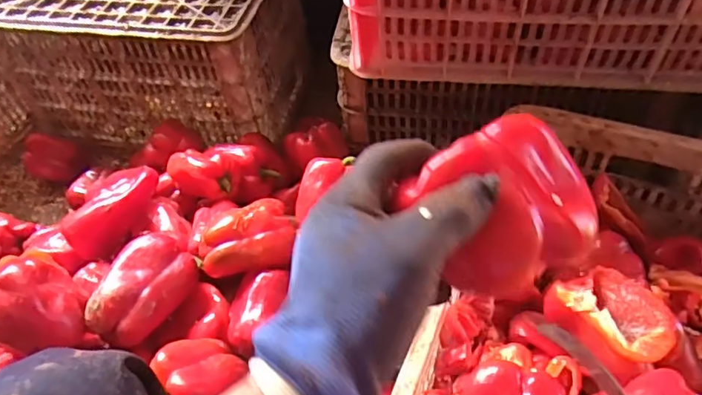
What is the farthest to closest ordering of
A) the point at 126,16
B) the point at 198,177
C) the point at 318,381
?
the point at 126,16
the point at 198,177
the point at 318,381

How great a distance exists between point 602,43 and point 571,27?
0.041 meters

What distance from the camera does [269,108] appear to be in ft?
3.024

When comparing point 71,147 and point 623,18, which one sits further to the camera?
point 71,147

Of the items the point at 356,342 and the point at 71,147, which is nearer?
the point at 356,342

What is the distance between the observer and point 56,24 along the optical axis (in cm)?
86.3

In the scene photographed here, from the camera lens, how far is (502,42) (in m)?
0.622

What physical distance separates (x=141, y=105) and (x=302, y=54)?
32.6 centimetres

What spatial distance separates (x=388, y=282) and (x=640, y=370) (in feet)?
0.940

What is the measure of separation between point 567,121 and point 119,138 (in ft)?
2.650

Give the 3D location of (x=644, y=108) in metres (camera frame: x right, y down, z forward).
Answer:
(0.390, -0.118, 0.703)

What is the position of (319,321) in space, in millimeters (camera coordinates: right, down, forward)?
(-13, 54, 228)

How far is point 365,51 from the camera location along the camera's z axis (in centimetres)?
66.8

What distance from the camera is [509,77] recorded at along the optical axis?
653 millimetres

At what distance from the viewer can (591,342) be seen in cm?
43.4

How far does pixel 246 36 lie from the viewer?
2.649ft

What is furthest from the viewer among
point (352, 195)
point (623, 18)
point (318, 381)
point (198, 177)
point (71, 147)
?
point (71, 147)

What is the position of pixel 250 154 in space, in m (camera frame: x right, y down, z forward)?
(-0.151, -0.065, 0.791)

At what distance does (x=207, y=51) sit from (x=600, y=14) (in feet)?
1.764

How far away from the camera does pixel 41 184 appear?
100.2cm

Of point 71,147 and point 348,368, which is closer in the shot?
point 348,368

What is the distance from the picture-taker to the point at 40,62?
911 millimetres

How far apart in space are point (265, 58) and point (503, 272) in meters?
0.693
